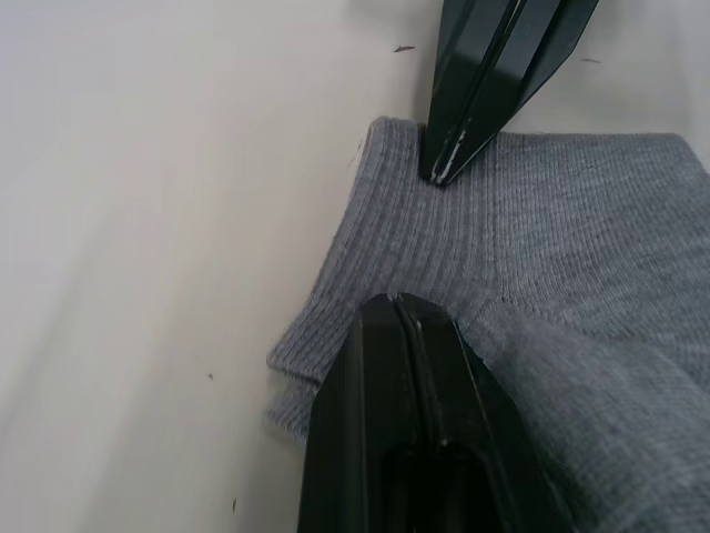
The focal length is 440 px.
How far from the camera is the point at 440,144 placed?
0.341ft

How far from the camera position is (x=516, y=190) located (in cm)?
10.8

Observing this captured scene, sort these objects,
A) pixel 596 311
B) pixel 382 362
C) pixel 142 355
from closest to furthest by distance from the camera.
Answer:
pixel 382 362 → pixel 596 311 → pixel 142 355

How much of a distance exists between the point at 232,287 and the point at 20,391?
0.06 meters

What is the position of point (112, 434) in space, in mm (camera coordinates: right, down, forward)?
(-55, 39, 100)

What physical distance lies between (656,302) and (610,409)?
3.3 centimetres

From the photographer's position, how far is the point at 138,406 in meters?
0.10

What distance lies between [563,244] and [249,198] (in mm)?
82

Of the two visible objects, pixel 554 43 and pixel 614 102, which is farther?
pixel 614 102

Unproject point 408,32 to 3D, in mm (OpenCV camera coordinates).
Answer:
(19, -80, 151)

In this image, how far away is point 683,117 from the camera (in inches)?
4.84

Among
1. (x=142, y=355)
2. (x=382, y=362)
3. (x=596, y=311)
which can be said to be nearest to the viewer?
(x=382, y=362)

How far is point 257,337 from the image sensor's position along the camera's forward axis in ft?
0.34

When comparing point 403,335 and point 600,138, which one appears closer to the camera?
point 403,335

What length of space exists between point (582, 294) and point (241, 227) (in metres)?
0.09

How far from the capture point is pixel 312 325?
0.10m

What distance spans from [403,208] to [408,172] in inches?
0.42

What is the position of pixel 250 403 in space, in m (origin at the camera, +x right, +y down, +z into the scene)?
(-0.023, 0.031, 0.098)

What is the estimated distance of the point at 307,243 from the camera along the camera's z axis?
11.5 cm

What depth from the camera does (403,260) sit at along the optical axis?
0.330ft

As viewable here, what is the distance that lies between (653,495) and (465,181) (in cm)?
7.5

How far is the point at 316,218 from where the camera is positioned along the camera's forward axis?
0.12 metres

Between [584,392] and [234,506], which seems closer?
[584,392]
